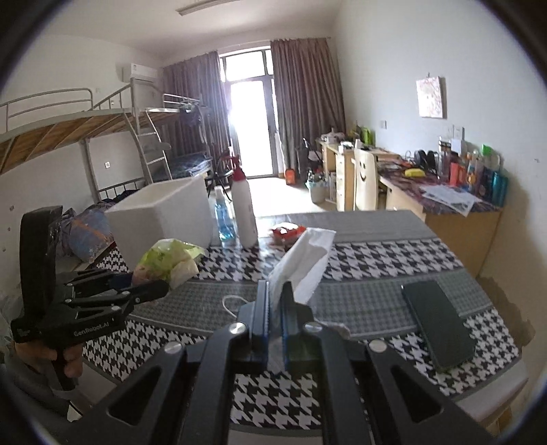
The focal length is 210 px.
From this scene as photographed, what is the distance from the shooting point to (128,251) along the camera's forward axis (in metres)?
0.36

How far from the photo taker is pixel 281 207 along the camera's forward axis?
2.64m

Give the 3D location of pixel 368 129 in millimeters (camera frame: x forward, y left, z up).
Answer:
(2228, -1203, 1315)

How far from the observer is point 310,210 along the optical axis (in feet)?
8.03

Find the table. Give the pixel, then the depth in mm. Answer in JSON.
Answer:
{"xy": [393, 260], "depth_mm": 362}

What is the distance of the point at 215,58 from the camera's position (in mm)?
2754

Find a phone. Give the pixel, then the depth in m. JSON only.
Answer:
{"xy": [437, 325], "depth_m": 0.203}

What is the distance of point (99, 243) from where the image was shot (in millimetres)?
1057

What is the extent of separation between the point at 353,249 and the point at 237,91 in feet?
13.09

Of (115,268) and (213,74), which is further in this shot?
(213,74)

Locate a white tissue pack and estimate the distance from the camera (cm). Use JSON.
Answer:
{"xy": [301, 263], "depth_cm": 14.2}

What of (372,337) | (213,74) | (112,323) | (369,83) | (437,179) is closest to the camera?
(112,323)

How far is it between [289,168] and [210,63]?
8.557 ft

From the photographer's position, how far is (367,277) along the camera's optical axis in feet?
1.10

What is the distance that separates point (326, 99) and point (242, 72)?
1.64 m

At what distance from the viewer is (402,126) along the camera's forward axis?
1.40 meters

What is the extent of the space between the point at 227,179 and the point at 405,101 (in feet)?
9.13

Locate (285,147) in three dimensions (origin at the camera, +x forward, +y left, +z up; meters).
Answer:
(3.506, -0.212, 1.526)

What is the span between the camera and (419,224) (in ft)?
1.54

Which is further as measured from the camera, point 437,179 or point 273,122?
point 273,122
